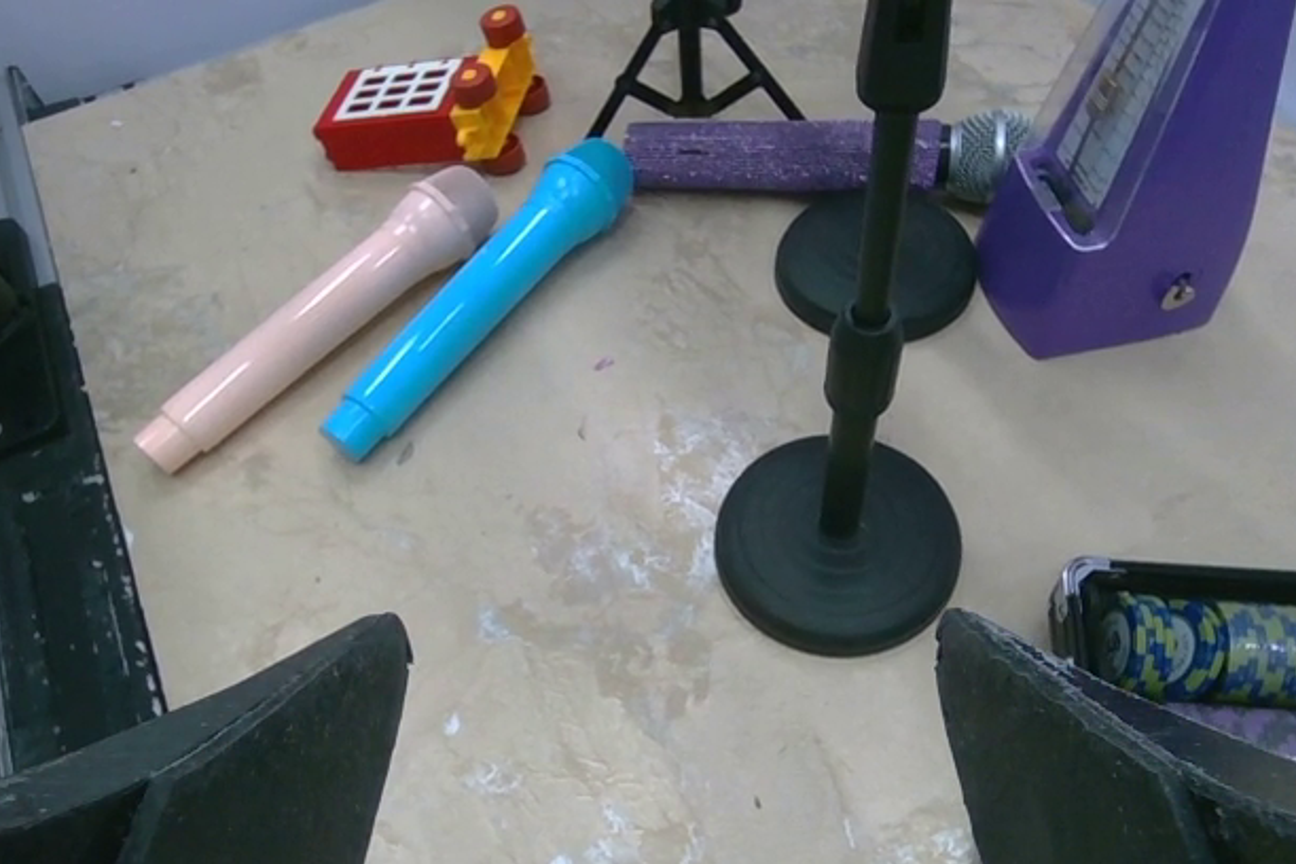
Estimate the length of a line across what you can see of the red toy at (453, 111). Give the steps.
True size ≈ 14.3 cm
Edges: (335, 164), (537, 75)
Size in pixels = √((537 − 335)² + (164 − 75)²) = 221 px
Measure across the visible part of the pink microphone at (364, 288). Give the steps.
True size ≈ 23.0 cm
Edges: (160, 467), (485, 182)
Size in pixels = √((485 − 160)² + (467 − 182)²) = 432 px
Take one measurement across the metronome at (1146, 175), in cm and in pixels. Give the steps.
True size ≈ 10.7 cm
Edges: (1021, 150), (1256, 197)
Size in pixels = √((1256 − 1021)² + (197 − 150)²) = 240 px
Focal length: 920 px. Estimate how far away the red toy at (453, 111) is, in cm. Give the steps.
Depth = focal length × true size ÷ size in pixels = 920 × 14.3 ÷ 221 = 59.5 cm
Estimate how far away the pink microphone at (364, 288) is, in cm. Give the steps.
Depth = focal length × true size ÷ size in pixels = 920 × 23.0 ÷ 432 = 49.0 cm
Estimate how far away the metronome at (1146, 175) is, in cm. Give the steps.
Depth = focal length × true size ÷ size in pixels = 920 × 10.7 ÷ 240 = 41.0 cm
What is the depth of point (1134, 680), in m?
0.34
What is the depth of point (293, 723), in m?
0.10
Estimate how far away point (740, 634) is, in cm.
40.0
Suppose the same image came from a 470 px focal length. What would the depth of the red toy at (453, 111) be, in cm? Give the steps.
Depth = focal length × true size ÷ size in pixels = 470 × 14.3 ÷ 221 = 30.4 cm
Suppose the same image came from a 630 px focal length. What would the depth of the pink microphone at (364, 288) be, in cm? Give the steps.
Depth = focal length × true size ÷ size in pixels = 630 × 23.0 ÷ 432 = 33.5 cm
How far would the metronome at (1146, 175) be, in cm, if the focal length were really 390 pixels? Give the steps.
Depth = focal length × true size ÷ size in pixels = 390 × 10.7 ÷ 240 = 17.4 cm
